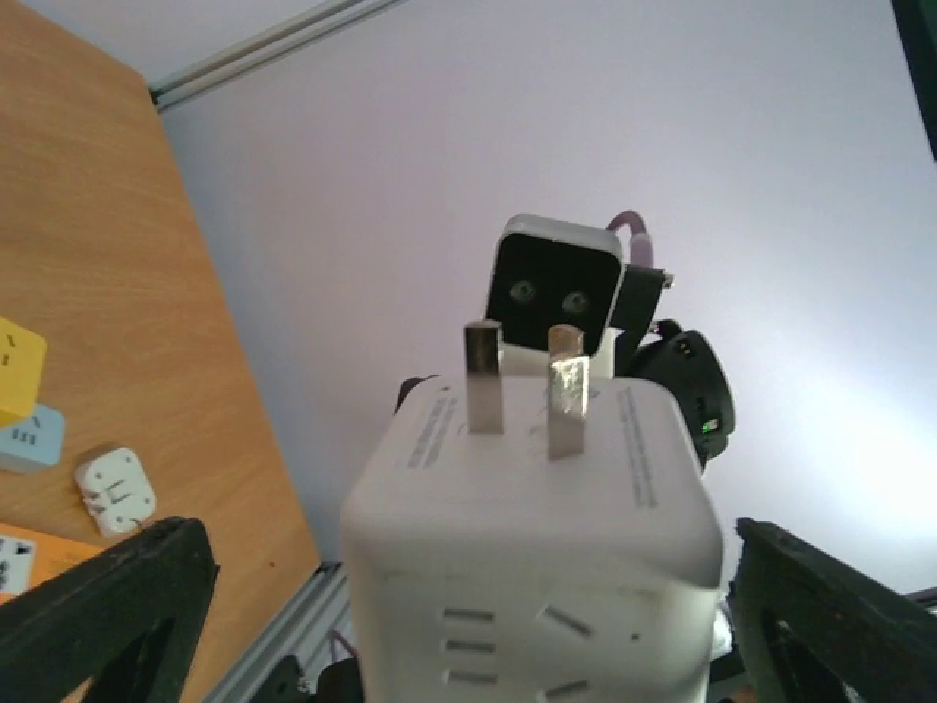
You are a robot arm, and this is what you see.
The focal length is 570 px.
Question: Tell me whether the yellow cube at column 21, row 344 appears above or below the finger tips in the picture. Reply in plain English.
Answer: The yellow cube at column 21, row 344 appears above the finger tips in the picture.

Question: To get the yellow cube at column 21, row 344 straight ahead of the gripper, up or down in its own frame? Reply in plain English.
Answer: To aim directly at the yellow cube at column 21, row 344, the end effector must shift, in its own frame, down.

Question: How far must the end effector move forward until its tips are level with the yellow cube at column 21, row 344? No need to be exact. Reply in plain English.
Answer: Measured along the approach axis, the fingertips are short of the yellow cube at column 21, row 344 by 0.24 metres.

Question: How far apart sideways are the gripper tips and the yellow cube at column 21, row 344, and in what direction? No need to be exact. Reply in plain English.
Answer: Taken left-right from the claw, the yellow cube at column 21, row 344 is located 0.28 metres to the left.

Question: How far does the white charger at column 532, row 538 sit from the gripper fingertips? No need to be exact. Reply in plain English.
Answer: From the end effector fingertips to the white charger at column 532, row 538 it is 0.02 metres.

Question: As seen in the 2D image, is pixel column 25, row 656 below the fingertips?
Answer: Yes.

